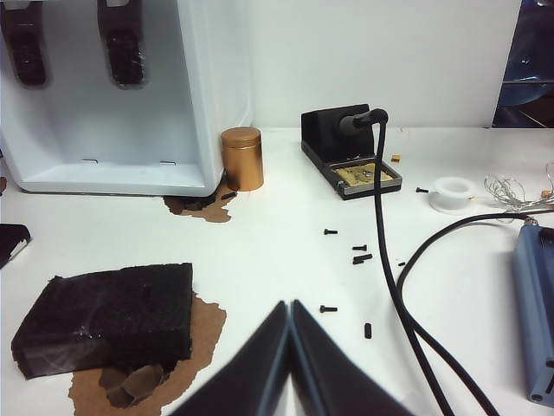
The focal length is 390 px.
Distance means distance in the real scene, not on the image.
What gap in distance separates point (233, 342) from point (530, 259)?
228 millimetres

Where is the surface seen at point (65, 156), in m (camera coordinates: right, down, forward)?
(-0.275, -0.064, 0.502)

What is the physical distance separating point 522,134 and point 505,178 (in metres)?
0.166

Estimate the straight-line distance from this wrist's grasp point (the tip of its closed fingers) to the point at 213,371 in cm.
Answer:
18.2

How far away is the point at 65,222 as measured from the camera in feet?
1.393

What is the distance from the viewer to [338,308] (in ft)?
0.993

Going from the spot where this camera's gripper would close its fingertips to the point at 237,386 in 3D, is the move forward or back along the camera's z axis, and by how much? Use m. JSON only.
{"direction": "back", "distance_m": 0.028}

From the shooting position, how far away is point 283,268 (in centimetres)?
34.7

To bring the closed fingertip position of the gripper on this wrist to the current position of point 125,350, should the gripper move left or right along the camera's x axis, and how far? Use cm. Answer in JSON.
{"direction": "left", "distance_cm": 9.2}

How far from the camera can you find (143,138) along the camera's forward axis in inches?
18.53

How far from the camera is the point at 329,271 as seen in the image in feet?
1.117

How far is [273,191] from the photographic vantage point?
465 mm

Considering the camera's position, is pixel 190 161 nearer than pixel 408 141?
Yes

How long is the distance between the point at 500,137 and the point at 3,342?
0.641 meters

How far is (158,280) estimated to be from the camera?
29.0 cm

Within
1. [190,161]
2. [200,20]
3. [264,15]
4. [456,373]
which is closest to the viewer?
[456,373]

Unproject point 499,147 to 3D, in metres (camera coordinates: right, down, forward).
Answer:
(0.305, -0.083, 0.555)

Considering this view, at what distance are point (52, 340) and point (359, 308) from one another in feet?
0.693

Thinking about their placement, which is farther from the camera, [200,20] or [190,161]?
[190,161]

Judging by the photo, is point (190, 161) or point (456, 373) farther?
point (190, 161)

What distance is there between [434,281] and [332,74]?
38.9 centimetres

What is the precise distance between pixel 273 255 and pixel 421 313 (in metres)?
0.136

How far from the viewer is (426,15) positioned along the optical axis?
555 millimetres

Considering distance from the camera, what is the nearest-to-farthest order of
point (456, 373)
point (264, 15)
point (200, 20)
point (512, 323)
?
point (456, 373)
point (512, 323)
point (200, 20)
point (264, 15)

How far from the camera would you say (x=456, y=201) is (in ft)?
1.347

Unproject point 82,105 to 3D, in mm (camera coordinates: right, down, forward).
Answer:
(-227, -116, 452)

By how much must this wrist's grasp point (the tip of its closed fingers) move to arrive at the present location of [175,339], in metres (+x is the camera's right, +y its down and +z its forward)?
(-0.060, 0.048, 0.159)
